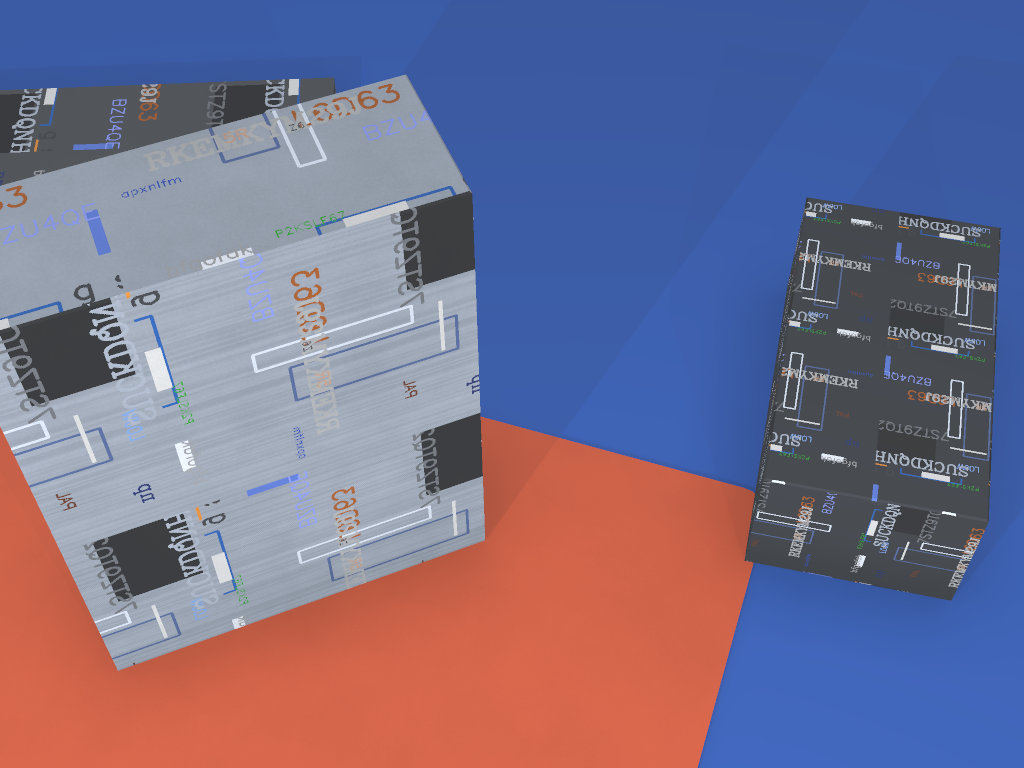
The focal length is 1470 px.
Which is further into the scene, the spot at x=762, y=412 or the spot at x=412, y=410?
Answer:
the spot at x=762, y=412
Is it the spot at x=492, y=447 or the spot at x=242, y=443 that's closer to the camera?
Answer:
the spot at x=242, y=443
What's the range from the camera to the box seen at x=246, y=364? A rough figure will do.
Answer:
504 millimetres
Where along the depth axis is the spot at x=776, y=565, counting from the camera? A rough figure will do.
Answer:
647 millimetres
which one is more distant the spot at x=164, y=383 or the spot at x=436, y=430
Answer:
the spot at x=436, y=430
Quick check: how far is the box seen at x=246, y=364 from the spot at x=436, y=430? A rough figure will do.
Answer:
99 millimetres
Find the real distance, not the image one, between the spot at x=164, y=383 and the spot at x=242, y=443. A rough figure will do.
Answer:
50 millimetres
